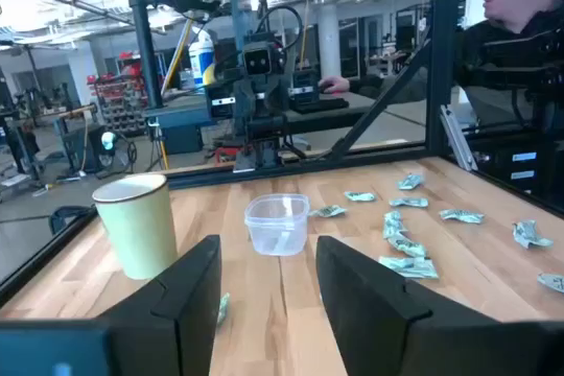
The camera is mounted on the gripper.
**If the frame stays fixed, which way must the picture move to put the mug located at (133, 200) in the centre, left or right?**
Right

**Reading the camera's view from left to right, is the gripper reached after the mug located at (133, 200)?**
Yes

